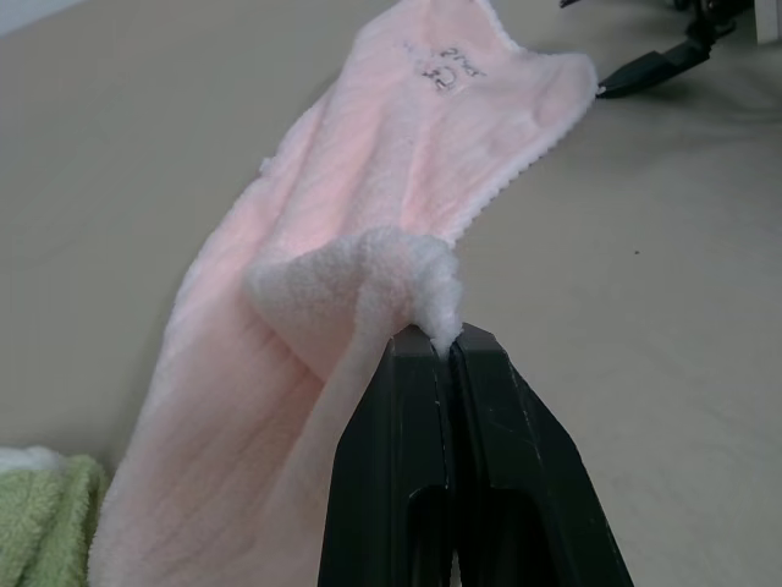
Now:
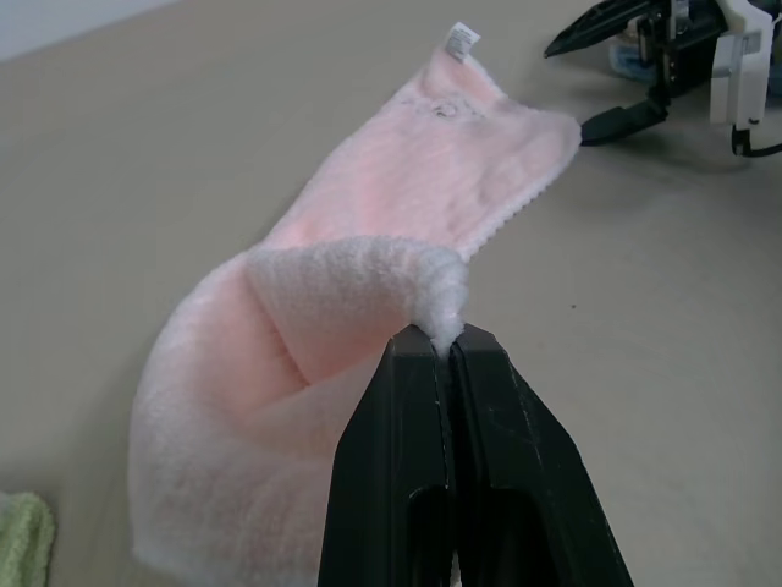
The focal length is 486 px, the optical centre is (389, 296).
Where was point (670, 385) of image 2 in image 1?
[751, 332]
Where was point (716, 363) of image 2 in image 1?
out of view
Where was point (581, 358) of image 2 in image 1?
[650, 306]
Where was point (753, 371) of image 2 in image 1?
out of view
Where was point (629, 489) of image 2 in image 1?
[714, 442]
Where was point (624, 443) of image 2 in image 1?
[705, 393]
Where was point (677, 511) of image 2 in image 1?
[769, 465]
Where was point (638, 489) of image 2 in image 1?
[723, 442]
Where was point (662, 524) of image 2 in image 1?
[754, 478]
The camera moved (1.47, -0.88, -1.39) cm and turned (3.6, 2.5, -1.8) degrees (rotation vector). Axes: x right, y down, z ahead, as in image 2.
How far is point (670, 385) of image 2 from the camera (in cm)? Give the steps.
Same point in image 1: (751, 332)
Lens distortion: small
Without the rotation = (751, 332) rotated by (-3.6, -2.5, 1.8) degrees = (720, 372)
Parallax in x = 720 - 670 = 50 px
Pixels from centre = 720 - 389 = 331 px
Depth = (focal length × move right - pixels from centre × move ahead) / parallax = (486 × 1.47 - 331 × (-1.39)) / 50 = (714.42 - (-460.09)) / 50 = 1174.51 / 50 = 23.5 cm
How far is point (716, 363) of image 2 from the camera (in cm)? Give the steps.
Same point in image 1: out of view, so can't triangulate
Depth by eye ≈ 23.3 cm
